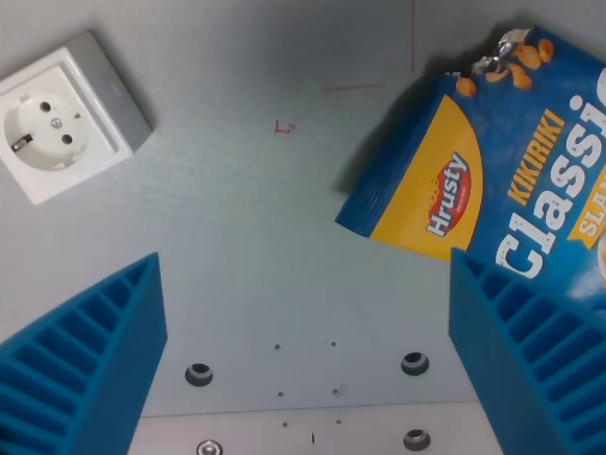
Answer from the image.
What's the camera depth reading for pixel column 573, row 103? No need to be exact.
Answer: Its depth is about 15 inches.
Which of these is closer to the viewer: pixel column 420, row 228 or pixel column 154, row 426?
Answer: Pixel column 420, row 228 is in front.
Tell me the distance from the camera to pixel column 262, row 112. No need to be exact.
Answer: I'd say 16 inches.
Quick check: how far is pixel column 262, row 112 from pixel column 420, row 228? No need to be exact.
Answer: Just about 4 inches.
How far back from the lens is pixel column 118, row 247? No need to be exact.
Answer: The camera is 18 inches from pixel column 118, row 247.
How far does pixel column 279, row 249 lie from the point of view of this shot? No need to be exact.
Answer: That's 18 inches.
What's the distance to pixel column 376, row 173 from the camera position? No need to be exact.
Answer: It's about 16 inches away.
How far apart are pixel column 279, row 249 and pixel column 118, row 247 in real space, point to point? No need to be exact.
Answer: Straight line: 4 inches.
